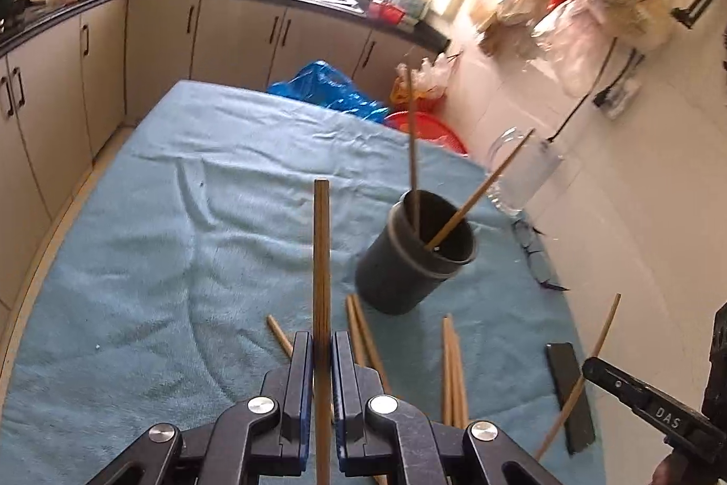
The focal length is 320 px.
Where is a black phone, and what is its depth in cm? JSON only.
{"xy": [562, 361], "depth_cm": 34.3}
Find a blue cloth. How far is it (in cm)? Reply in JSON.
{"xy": [188, 242], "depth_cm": 29.0}
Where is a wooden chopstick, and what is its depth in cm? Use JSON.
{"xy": [574, 397], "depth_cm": 18.2}
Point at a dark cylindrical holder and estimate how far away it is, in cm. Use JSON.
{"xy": [396, 273], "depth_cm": 27.1}
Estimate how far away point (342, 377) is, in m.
0.091
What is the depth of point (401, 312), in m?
0.314
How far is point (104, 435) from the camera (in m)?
0.167
